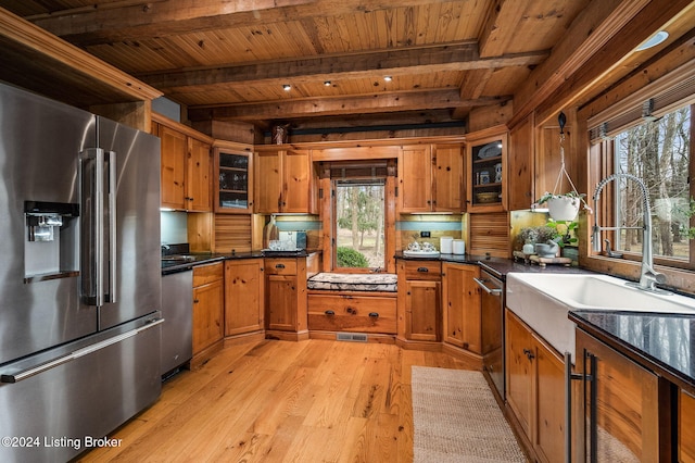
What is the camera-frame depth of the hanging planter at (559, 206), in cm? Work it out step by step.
Edge pixels: (536, 203), (582, 201)
Physical span across the line of sight ≈ 28.2 cm
Span in pixels = √((582 - 536)² + (203 - 201)²) = 46 px
Focal length ≈ 310 px
Depth = focal length × physical span / span in pixels = 310 × 28.2 / 46 = 190.0 cm
